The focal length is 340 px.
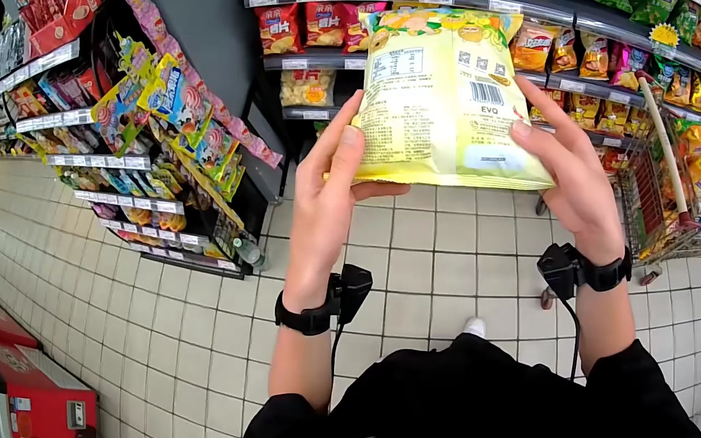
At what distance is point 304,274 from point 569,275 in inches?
9.65

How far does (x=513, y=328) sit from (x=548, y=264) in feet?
4.268

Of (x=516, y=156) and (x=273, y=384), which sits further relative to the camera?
(x=273, y=384)

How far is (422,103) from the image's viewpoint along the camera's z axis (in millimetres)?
251

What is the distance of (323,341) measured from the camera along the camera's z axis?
1.196 ft

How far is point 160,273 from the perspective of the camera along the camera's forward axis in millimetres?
1630

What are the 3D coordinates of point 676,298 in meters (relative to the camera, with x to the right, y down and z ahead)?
(1.853, 0.519, 1.254)

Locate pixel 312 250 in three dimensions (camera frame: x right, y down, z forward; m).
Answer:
(-0.032, 0.026, 0.278)

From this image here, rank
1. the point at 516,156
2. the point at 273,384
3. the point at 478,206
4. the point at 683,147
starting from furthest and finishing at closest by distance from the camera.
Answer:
the point at 478,206 > the point at 683,147 > the point at 273,384 > the point at 516,156

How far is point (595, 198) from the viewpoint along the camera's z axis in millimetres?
222

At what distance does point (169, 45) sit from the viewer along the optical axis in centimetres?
75.5

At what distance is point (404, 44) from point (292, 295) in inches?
9.81

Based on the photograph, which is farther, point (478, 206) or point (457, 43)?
point (478, 206)

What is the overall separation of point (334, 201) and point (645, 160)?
3.976 ft

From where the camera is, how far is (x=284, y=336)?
1.117ft

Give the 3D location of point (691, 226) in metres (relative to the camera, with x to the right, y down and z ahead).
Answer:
(0.818, 0.036, 0.516)

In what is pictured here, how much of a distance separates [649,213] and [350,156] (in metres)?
1.172

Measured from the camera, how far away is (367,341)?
1.437 metres

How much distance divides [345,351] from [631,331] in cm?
126.0

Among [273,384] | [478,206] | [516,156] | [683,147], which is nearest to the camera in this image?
[516,156]

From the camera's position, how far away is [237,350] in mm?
1518

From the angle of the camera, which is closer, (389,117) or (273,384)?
(389,117)

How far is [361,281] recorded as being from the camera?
349mm
